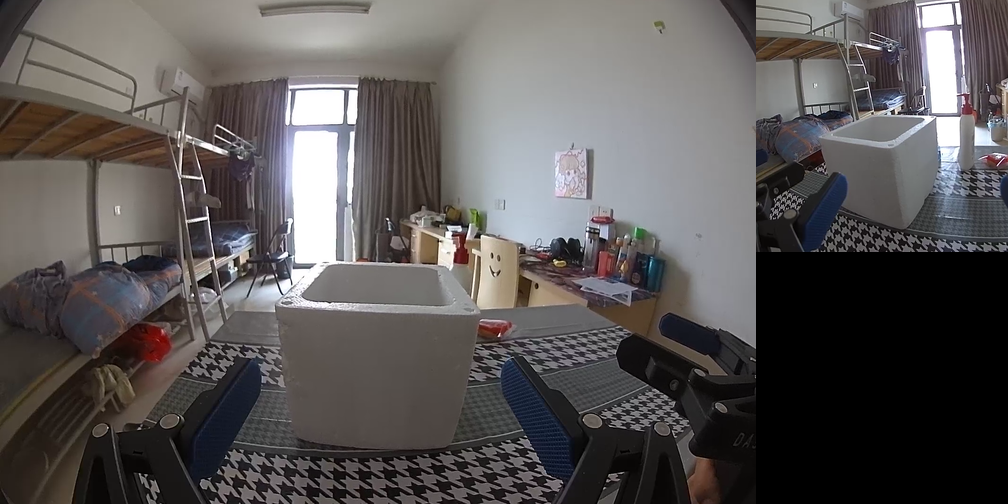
Q: Depth estimate for the white pump bottle at pixel 967,136, please.
[A] 2.02m [B] 0.70m [C] 0.42m [D] 1.19m
A: C
Q: How do the surface at 948,106 and the surface at 988,190 compare, which is closer to the camera?
[A] the surface at 948,106 [B] the surface at 988,190
A: B
Q: Straight-line distance, the surface at 997,35 to the white pump bottle at pixel 967,136?
[A] 0.47m [B] 3.71m [C] 1.86m [D] 0.93m
A: B
Q: Roughly how far is the surface at 851,204 from the surface at 826,91 in the actual scene?
[A] 3.09m [B] 5.37m
A: A
Q: Using depth, how far is the surface at 948,106 from the surface at 937,15?
[A] 2.13m [B] 1.10m
A: A
Q: the surface at 937,15 further than 2m from cam
[A] No [B] Yes
A: B
Q: Which one is more in the foreground, the surface at 807,31 or the surface at 826,91?
[A] the surface at 807,31 [B] the surface at 826,91
A: A
